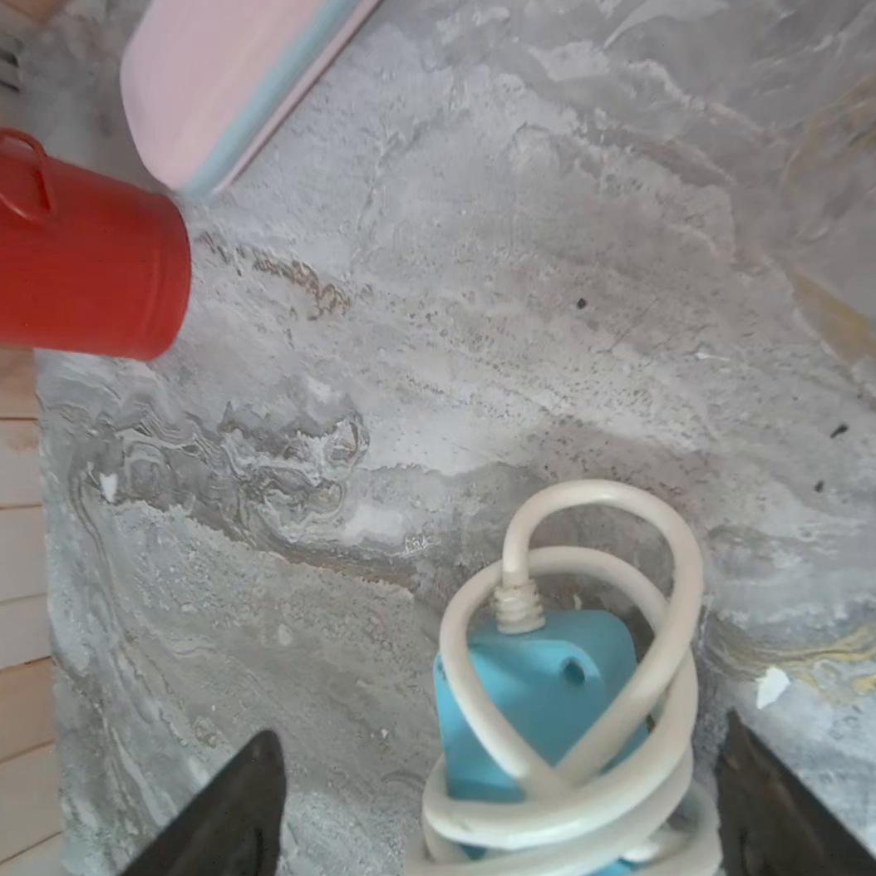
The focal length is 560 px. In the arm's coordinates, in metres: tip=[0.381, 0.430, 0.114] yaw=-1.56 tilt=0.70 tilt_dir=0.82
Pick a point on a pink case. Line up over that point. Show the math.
Pink case: pixel (247, 24)
Spot straight below the gripper: (667, 614)
Gap right in the image ≈ -0.159 m
Gap up in the image ≈ 0.207 m
Image right, in the arm's axes = (cos(yaw), sin(yaw)) = (cos(-1.56), sin(-1.56)) = (0.011, -1.000)
Image up, in the arm's axes = (-sin(yaw), cos(yaw)) = (1.000, 0.011)
Move = gap right × image right + gap up × image up = -0.159 × (0.011, -1.000) + 0.207 × (1.000, 0.011) = (0.205, 0.161) m
Goal = tip + move = (0.381, 0.430) + (0.205, 0.161) = (0.586, 0.591) m
Length of the move = √(0.205² + 0.161²) = 0.261 m
Lined up before moving (within 0.02 m)? 0.261 ≥ 0.02, so no
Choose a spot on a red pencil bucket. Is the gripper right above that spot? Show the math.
Red pencil bucket: pixel (36, 256)
Spot straight below the gripper: (667, 614)
Gap right in the image ≈ -0.262 m
Gap up in the image ≈ 0.126 m
Image right, in the arm's axes = (cos(yaw), sin(yaw)) = (cos(-1.56), sin(-1.56)) = (0.011, -1.000)
Image up, in the arm's axes = (-sin(yaw), cos(yaw)) = (1.000, 0.011)
Move = gap right × image right + gap up × image up = -0.262 × (0.011, -1.000) + 0.126 × (1.000, 0.011) = (0.123, 0.263) m
Goal = tip + move = (0.381, 0.430) + (0.123, 0.263) = (0.504, 0.693) m
Length of the move = √(0.123² + 0.263²) = 0.290 m
Lined up (within 0.02 m)? 0.290 ≥ 0.02, so no
